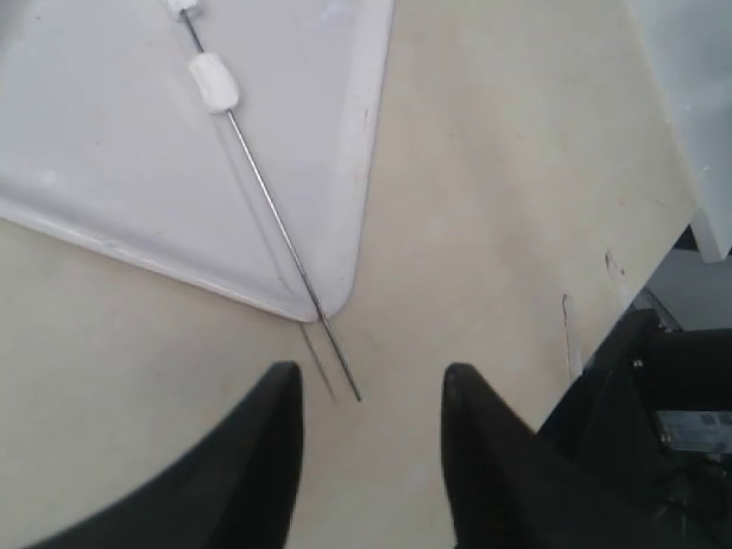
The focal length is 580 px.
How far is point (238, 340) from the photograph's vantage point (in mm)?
267

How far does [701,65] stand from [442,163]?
2.509 ft

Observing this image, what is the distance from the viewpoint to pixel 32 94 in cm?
22.8

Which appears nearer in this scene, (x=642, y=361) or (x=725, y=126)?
(x=642, y=361)

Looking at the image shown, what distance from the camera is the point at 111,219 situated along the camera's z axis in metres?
0.239

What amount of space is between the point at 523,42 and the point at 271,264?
36.6cm

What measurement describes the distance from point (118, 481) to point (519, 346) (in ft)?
0.931

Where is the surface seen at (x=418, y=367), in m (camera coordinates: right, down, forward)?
(0.031, 0.054, 0.344)

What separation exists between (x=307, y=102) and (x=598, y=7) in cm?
51.0

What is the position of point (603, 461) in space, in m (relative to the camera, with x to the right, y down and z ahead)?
(0.181, 0.142, 0.456)

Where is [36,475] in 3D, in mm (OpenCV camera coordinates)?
(-112, 68, 205)

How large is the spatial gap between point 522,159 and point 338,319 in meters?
0.251

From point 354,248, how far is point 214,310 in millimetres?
89

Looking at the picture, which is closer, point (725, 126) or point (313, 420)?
point (313, 420)

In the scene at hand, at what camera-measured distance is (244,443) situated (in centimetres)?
8.5

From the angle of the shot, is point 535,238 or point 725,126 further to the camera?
point 725,126

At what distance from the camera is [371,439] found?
12.14 inches

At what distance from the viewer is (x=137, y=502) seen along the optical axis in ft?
0.231

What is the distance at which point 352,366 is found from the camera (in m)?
0.309

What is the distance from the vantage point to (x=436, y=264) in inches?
14.76

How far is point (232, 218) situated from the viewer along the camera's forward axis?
0.277m

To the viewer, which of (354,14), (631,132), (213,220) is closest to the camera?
(213,220)

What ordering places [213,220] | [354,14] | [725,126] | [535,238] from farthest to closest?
[725,126] > [535,238] > [354,14] > [213,220]
